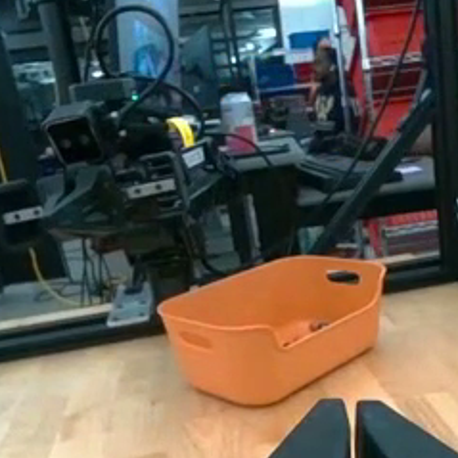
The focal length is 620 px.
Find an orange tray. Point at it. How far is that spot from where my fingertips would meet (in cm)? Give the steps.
Where the fingertips would meet: pixel (363, 423), depth ≈ 11.0 cm
Orange tray: pixel (265, 328), depth ≈ 50.5 cm
Ahead = object depth - fingertip depth = 50.5 - 11.0 = 39.5 cm
Right of the fingertips ≈ -4.3 cm
Down from the fingertips ≈ -0.8 cm
Distance = sqrt(ahead^2 + right^2 + down^2) = sqrt(39.5^2 + (-4.3)^2 + (-0.8)^2) = 39.7 cm
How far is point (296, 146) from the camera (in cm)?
123.7
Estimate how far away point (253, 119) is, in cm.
133.6
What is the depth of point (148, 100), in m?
0.660
